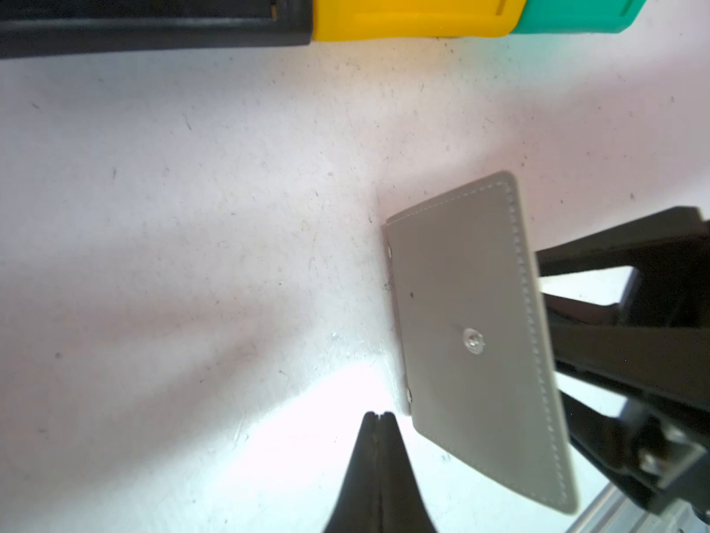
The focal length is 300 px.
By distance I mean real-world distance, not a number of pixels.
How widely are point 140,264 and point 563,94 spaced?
0.939 feet

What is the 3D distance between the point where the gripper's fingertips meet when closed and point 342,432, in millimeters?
63

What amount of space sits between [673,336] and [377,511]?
8.5 centimetres

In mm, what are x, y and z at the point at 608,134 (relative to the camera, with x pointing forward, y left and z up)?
(230, -211, 102)

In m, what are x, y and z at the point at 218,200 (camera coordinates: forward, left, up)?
(0.135, 0.059, 0.027)

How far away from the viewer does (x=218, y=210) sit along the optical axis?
0.135 metres

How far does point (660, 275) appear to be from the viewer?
0.326 feet

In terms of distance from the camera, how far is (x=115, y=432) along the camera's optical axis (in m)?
0.124

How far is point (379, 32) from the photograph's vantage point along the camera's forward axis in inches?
5.17

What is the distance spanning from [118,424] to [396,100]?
0.623 feet

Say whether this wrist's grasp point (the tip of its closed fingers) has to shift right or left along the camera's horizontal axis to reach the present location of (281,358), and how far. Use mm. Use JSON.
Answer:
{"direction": "left", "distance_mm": 40}

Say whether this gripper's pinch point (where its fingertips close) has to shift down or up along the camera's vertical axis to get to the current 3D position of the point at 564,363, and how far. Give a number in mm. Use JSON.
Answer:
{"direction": "up", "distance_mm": 21}

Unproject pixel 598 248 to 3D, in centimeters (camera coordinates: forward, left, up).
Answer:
(10.6, -9.3, 0.6)

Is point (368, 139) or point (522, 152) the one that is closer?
point (368, 139)

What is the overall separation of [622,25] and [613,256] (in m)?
0.197

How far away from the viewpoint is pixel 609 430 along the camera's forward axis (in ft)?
0.325

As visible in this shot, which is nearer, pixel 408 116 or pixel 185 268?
pixel 185 268

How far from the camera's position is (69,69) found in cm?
12.0

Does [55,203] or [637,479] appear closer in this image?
[637,479]

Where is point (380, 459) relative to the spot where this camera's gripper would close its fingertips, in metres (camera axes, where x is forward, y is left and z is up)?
(-0.022, 0.000, 0.006)

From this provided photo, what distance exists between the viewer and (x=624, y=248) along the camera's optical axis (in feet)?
0.329

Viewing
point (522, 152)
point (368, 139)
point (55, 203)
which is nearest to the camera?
point (55, 203)

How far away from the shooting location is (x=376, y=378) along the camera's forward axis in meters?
0.155

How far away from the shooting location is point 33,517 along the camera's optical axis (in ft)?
0.380

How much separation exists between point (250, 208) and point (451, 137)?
123mm

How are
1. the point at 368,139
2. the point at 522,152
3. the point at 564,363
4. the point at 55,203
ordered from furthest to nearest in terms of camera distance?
the point at 522,152
the point at 368,139
the point at 55,203
the point at 564,363

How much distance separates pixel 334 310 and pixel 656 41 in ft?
1.274
